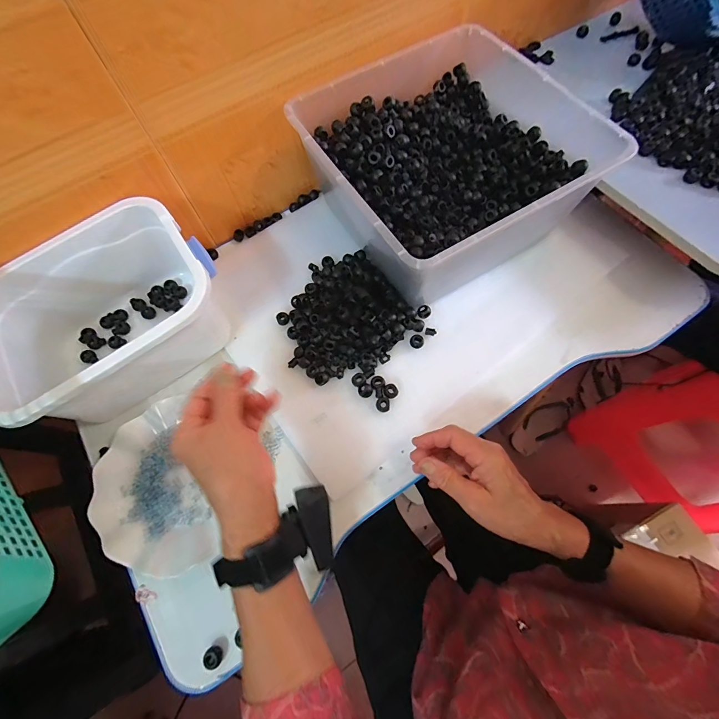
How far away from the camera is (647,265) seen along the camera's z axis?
0.51 metres

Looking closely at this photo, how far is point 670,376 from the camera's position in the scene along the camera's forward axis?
1.01 metres

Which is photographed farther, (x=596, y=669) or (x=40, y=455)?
(x=40, y=455)

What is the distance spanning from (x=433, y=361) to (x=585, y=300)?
23.4 cm

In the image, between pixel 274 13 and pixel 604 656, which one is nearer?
pixel 604 656

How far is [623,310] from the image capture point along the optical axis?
0.49m

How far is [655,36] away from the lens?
0.60m

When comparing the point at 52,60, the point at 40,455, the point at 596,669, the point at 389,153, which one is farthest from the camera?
the point at 40,455

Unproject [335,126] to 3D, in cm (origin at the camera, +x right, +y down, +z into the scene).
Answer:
(-3.3, -31.7, 49.5)

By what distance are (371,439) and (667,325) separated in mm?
410

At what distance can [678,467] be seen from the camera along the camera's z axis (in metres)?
1.07

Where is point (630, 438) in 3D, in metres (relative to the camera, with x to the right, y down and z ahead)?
(0.626, 0.182, 0.838)

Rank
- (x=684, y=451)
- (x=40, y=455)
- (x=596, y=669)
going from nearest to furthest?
(x=596, y=669)
(x=40, y=455)
(x=684, y=451)

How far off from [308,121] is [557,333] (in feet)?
1.41

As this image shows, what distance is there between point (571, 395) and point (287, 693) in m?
1.07

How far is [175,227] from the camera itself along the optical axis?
1.347 feet

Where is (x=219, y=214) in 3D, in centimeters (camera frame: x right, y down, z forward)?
(-20.2, -20.9, 52.4)

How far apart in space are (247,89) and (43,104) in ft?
0.65

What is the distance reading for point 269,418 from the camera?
451 millimetres

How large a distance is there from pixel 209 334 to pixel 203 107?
0.853ft

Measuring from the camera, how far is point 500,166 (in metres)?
0.49

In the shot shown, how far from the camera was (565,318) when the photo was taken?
0.49 meters

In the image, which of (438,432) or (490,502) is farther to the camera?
(438,432)
